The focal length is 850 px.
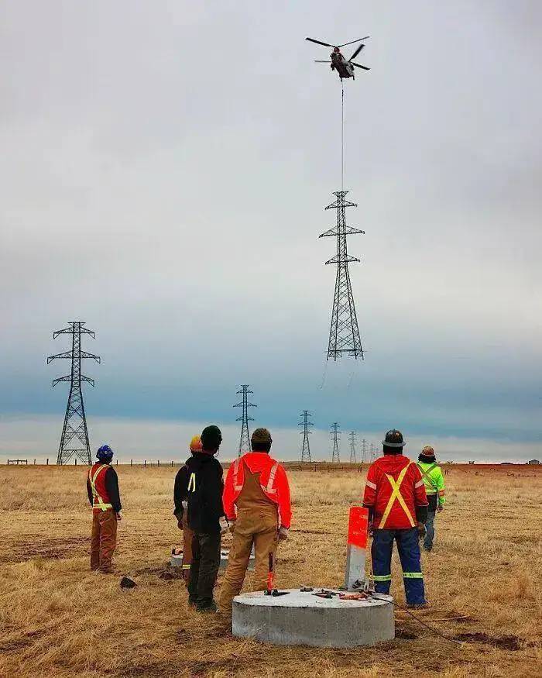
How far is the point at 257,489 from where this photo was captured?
10727 mm

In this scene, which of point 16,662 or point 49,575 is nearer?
point 16,662

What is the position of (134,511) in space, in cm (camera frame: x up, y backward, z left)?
(-608, -3022, 483)

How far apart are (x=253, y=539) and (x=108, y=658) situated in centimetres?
255

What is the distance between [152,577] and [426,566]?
5105 mm

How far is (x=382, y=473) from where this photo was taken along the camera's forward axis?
11.7 m

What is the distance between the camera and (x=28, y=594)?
41.1ft

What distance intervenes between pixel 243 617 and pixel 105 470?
6345mm

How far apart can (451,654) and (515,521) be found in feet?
59.3

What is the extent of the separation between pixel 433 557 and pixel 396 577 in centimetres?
310

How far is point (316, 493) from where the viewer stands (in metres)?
38.6

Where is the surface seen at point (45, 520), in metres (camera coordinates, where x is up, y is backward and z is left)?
(-5.65, -26.64, 7.04)

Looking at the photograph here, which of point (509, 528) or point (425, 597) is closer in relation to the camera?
point (425, 597)

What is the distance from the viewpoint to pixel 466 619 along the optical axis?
11000mm

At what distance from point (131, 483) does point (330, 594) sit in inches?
1560

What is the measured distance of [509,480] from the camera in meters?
62.0

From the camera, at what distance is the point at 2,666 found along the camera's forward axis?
855cm

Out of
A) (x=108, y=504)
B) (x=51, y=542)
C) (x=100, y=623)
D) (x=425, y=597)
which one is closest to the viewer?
(x=100, y=623)

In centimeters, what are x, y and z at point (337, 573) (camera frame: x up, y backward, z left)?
(-406, -1483, -115)

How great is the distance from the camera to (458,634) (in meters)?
9.98

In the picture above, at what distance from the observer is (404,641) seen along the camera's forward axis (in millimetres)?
9570

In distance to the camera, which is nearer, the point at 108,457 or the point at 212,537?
the point at 212,537

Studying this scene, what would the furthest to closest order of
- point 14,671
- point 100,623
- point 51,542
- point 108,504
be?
point 51,542 > point 108,504 > point 100,623 > point 14,671
